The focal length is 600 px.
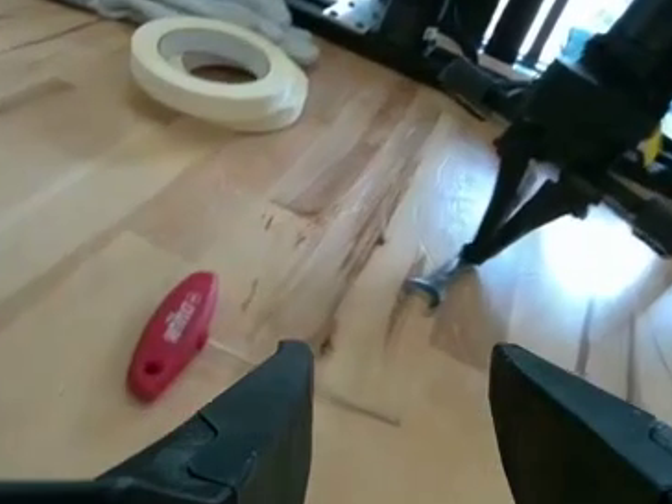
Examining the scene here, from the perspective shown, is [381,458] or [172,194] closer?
[381,458]

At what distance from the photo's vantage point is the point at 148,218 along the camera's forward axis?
1.125 feet

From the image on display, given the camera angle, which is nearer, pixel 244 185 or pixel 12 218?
pixel 12 218

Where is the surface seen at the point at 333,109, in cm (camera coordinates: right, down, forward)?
(-0.3, -12.2, 51.6)

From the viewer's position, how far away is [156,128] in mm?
415

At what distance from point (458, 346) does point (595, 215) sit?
252 millimetres

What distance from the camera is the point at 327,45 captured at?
0.630 m

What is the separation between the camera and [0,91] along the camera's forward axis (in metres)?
0.393

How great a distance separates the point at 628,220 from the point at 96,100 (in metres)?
0.355

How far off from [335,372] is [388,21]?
43.9cm

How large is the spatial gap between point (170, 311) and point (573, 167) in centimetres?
23.5

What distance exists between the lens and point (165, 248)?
1.079ft

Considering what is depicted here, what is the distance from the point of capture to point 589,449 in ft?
0.224

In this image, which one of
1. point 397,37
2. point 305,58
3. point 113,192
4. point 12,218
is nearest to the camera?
point 12,218

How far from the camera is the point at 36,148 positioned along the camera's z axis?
36.0 centimetres

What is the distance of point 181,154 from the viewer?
401 mm

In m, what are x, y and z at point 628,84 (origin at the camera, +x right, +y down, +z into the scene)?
(0.159, -0.092, 0.326)
